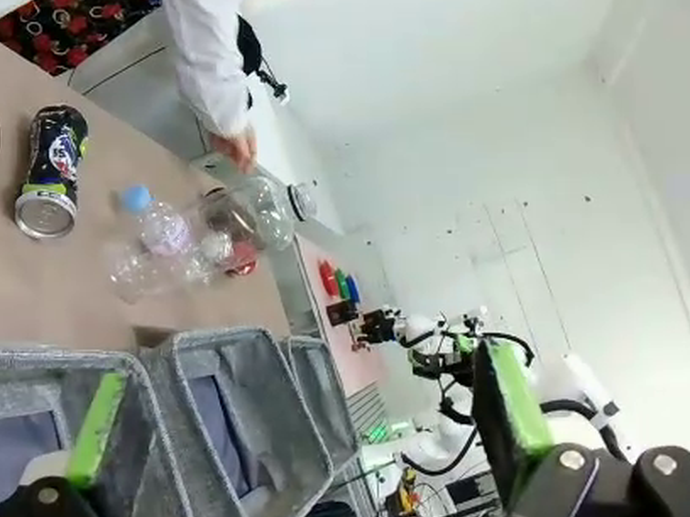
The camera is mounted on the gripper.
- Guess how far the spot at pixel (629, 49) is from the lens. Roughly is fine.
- 2.9 meters
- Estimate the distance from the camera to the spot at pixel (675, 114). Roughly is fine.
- 2.7 meters
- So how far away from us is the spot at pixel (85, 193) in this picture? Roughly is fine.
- 0.6 meters
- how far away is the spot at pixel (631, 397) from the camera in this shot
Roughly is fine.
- 3.4 meters
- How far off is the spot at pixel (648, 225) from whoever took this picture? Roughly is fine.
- 3.4 meters
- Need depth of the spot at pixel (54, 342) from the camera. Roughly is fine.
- 0.5 meters
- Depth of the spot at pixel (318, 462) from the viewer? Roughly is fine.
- 0.8 meters
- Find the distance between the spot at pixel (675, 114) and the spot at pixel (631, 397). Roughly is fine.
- 1.7 meters
